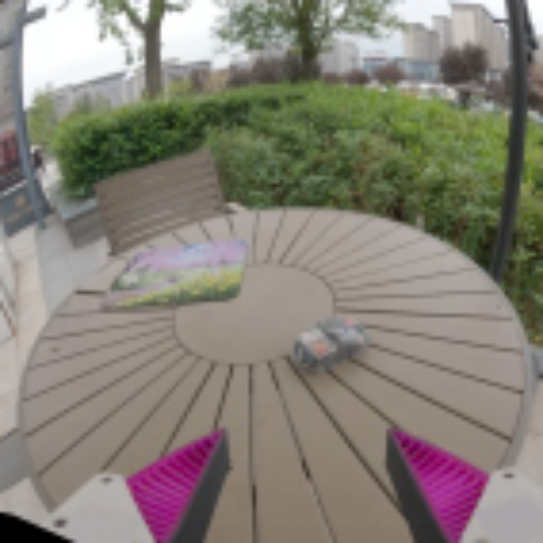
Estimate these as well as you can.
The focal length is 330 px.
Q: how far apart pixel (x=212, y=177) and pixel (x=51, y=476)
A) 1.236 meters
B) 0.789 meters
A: A
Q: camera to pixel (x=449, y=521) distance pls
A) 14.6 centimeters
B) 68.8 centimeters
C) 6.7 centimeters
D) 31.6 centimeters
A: C
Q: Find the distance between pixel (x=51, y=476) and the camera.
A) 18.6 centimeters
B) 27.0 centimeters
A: B
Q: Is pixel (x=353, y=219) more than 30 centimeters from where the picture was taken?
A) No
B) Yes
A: B
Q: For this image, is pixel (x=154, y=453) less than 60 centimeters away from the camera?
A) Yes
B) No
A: A
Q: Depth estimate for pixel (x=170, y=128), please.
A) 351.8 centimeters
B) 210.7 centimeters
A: A
